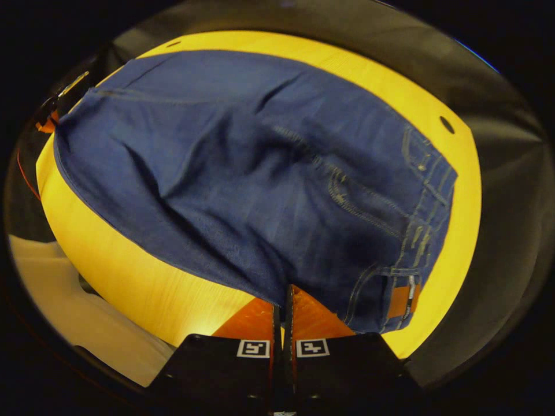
<question>Say which is more distant from the camera: the surface at column 261, row 312 or the surface at column 376, row 285.</question>
<answer>It's the surface at column 376, row 285.</answer>
<question>how far away is the surface at column 279, row 82 from the surface at column 240, row 150
Answer in inches.</question>
<answer>Somewhere around 4.4 in.</answer>
<question>Now find how far the surface at column 271, row 268 is from the surface at column 362, row 91. Answer in inches.</question>
<answer>Approximately 10.8 in.</answer>
